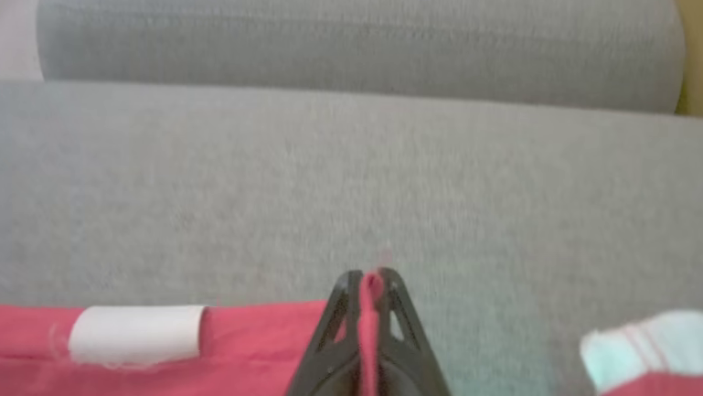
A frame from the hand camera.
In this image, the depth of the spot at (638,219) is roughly 18.8 centimetres.
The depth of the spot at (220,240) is 16.9 centimetres.
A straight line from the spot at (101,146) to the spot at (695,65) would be 44.9 centimetres long.
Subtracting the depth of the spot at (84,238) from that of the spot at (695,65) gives 21.2 centimetres.
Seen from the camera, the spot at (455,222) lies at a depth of 18.1 centimetres.
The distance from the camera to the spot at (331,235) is 17.3 centimetres.
